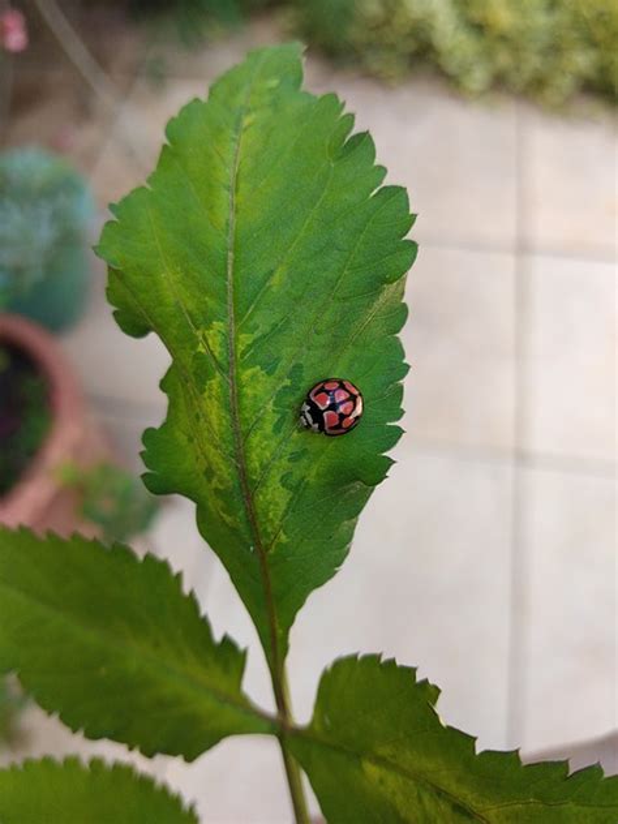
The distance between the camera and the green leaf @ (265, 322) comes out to one hundred thirty-two millimetres.
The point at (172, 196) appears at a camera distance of one hundred thirty-three millimetres.
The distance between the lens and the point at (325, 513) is one hundred thirty-four millimetres.
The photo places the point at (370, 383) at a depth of one hundred thirty-one millimetres.
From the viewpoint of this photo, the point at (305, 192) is one hundred thirty-two millimetres away.
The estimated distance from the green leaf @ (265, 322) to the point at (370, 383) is eleven millimetres.
